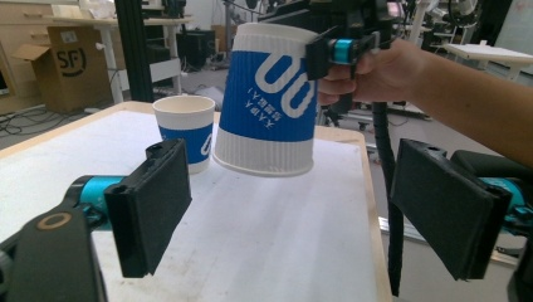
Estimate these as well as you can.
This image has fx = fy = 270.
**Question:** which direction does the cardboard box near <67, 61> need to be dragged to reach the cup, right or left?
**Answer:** right

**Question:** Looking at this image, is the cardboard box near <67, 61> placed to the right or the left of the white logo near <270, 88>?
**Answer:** left

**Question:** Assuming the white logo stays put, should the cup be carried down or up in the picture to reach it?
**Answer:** up

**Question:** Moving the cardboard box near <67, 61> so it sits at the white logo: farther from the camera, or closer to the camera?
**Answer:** closer

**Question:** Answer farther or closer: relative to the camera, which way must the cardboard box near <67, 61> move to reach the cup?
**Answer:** closer

